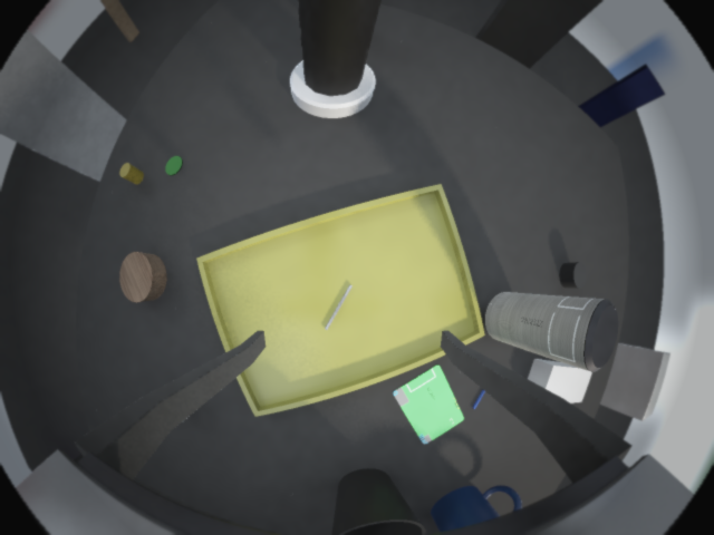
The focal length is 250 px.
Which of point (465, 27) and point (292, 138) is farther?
point (465, 27)

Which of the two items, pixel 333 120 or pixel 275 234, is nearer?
pixel 275 234

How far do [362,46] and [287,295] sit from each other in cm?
22.2

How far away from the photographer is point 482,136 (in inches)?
9.81

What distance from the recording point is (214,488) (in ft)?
0.637

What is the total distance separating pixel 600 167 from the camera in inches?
11.33

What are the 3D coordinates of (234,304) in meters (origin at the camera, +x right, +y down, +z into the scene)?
(-0.110, 0.034, 0.208)

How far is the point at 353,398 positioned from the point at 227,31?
0.498 meters

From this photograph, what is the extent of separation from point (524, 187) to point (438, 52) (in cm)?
22.1

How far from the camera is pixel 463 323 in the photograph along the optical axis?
0.234 metres

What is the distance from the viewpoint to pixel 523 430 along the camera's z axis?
0.809 ft

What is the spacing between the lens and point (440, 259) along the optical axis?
0.232m

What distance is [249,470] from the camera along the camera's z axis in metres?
0.203

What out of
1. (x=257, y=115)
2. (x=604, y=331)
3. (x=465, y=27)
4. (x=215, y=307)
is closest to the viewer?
(x=604, y=331)

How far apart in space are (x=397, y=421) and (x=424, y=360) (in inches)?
3.01

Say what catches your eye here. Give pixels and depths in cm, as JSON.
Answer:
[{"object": "cylinder", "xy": [143, 276], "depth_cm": 17.5}, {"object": "card", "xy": [430, 405], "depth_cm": 22.9}, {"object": "cup", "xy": [373, 505], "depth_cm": 15.4}, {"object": "coin", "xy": [174, 165], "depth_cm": 20.3}, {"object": "cap", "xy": [132, 173], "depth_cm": 17.8}, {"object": "tray", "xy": [310, 281], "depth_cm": 21.7}]

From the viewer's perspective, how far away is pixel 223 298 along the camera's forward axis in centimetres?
20.6

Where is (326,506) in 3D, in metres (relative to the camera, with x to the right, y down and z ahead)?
(-0.038, 0.295, 0.211)
